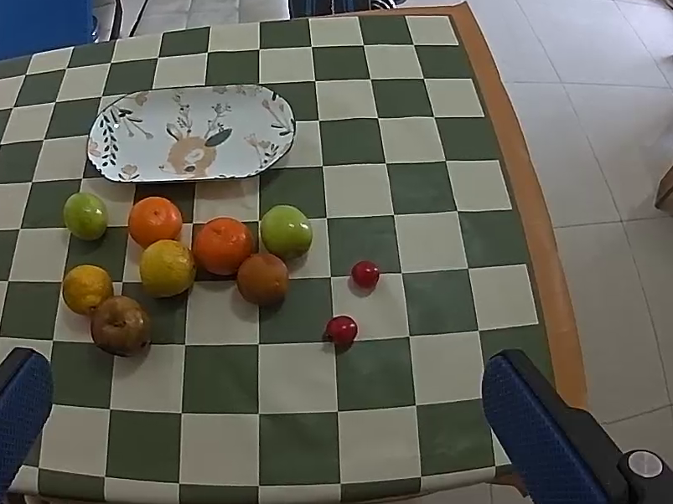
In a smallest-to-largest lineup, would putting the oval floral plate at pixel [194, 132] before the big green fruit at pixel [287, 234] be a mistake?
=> yes
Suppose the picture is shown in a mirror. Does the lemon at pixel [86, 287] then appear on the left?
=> no
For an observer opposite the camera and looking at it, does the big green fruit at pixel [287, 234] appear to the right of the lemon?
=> no
